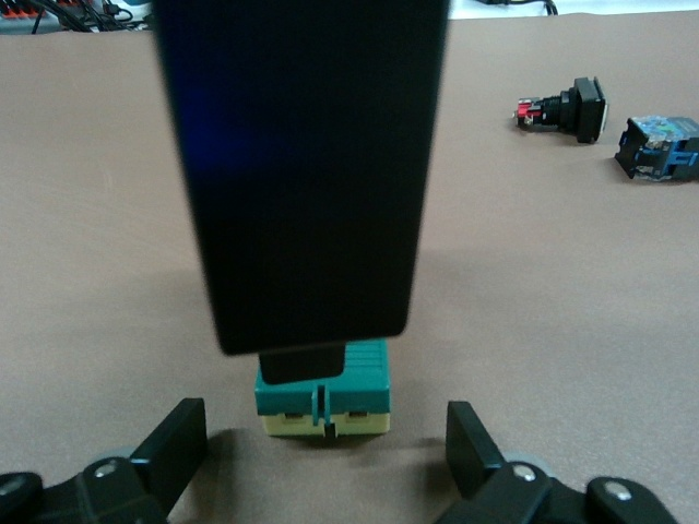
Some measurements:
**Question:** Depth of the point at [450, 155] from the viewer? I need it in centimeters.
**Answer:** 30.8 centimeters.

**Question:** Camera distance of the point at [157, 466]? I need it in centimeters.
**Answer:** 11.7 centimeters.

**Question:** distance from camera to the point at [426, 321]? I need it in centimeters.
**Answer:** 19.0 centimeters.

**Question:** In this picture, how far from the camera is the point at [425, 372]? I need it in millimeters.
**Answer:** 170 millimeters.

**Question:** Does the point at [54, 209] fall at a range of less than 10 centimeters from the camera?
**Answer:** Nope.

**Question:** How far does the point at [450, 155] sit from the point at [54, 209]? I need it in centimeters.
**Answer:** 26.6 centimeters.

